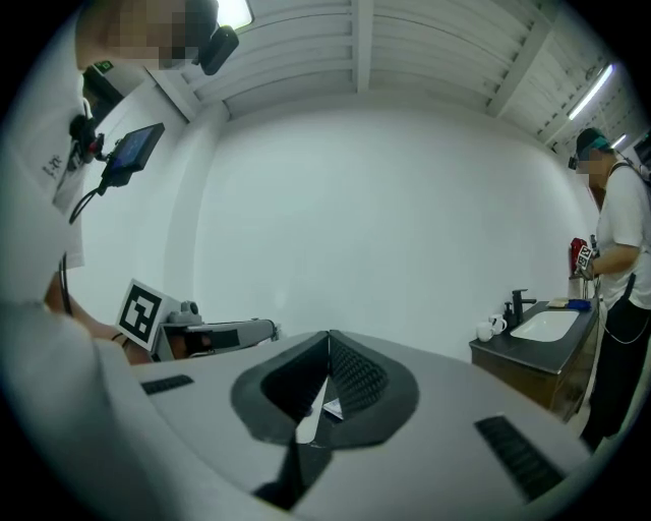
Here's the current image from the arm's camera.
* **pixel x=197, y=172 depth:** 84 centimetres
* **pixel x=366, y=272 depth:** 68 centimetres
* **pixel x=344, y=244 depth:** 72 centimetres
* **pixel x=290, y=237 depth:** 75 centimetres
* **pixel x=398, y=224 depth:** 72 centimetres
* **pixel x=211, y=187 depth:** 90 centimetres
